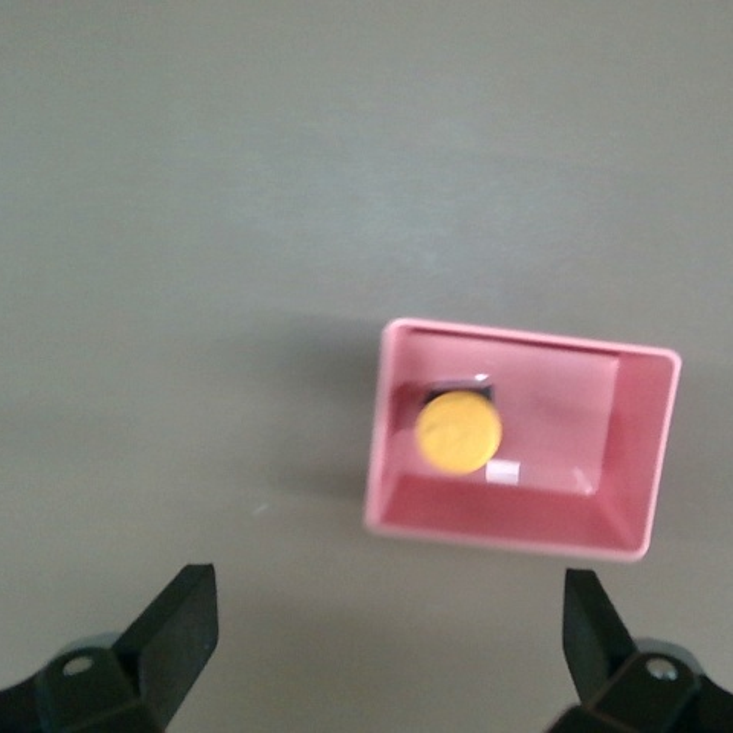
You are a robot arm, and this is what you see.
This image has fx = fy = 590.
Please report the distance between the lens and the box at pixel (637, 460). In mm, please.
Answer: 316 mm from the camera.
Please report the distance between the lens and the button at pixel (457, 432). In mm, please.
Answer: 274 mm from the camera.
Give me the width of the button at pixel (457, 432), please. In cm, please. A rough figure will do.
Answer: Best guess: 4 cm.
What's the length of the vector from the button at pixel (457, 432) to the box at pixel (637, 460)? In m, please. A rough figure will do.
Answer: Around 0.11 m.
